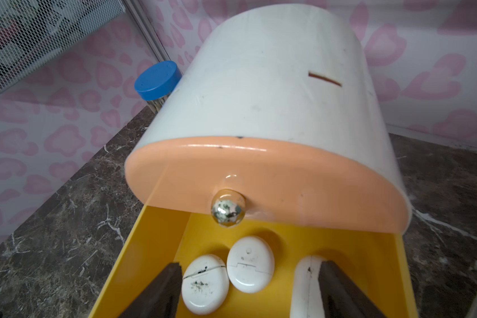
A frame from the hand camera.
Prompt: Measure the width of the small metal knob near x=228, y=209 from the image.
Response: 2.1 cm

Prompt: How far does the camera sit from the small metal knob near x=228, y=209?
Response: 11.7 cm

